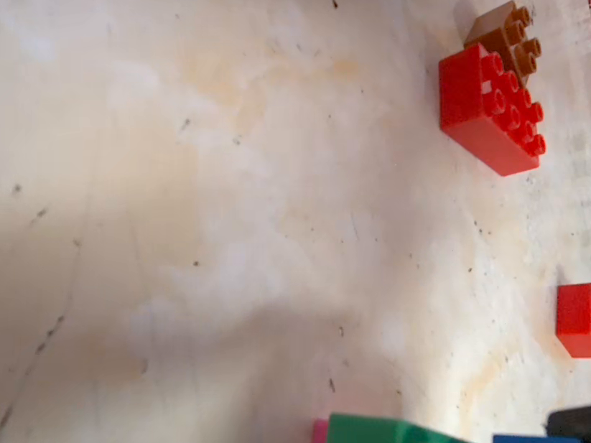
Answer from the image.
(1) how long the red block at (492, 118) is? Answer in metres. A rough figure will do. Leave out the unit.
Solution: 0.07
